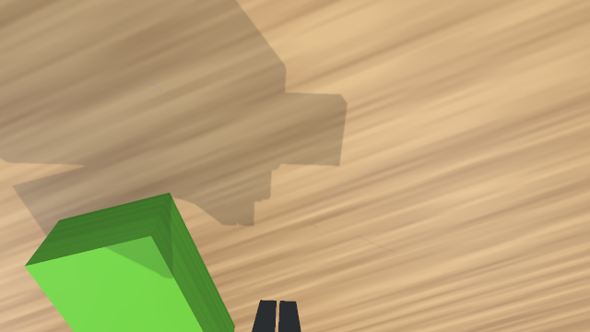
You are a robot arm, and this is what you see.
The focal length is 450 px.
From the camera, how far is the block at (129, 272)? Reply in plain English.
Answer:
The distance between the camera and the block at (129, 272) comes out to 152 millimeters.
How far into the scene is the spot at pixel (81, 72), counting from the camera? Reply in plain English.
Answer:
The spot at pixel (81, 72) has a depth from the camera of 145 millimeters.
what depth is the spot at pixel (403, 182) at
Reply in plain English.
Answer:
The camera sees the spot at pixel (403, 182) at a depth of 167 millimeters.
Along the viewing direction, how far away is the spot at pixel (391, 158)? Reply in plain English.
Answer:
The distance from the camera to the spot at pixel (391, 158) is 162 millimeters.
